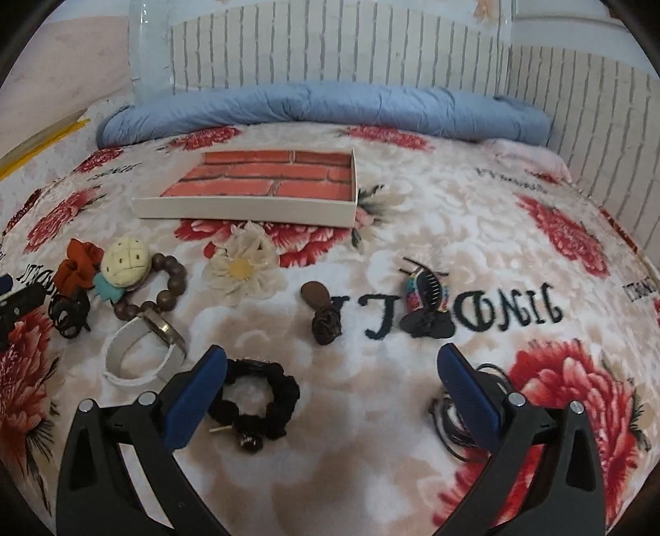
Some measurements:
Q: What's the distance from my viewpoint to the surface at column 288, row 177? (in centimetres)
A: 40.8
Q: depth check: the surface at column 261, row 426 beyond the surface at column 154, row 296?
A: no
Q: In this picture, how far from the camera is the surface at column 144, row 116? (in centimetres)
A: 68.8
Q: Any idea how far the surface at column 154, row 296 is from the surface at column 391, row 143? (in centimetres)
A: 63.7
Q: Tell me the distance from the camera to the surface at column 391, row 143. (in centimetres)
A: 60.7
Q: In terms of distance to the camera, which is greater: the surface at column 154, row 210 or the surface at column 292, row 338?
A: surface at column 154, row 210
